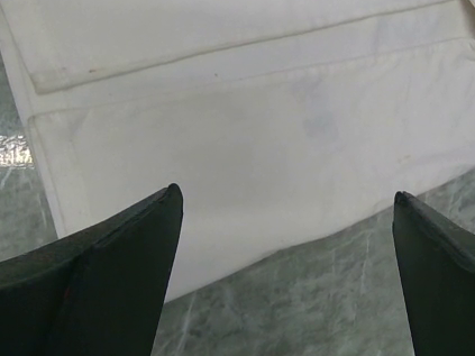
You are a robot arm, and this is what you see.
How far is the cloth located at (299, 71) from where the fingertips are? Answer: Roughly 22.0 centimeters.
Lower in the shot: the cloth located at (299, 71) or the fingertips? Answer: The fingertips.
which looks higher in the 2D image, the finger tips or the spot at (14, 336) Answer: The finger tips.
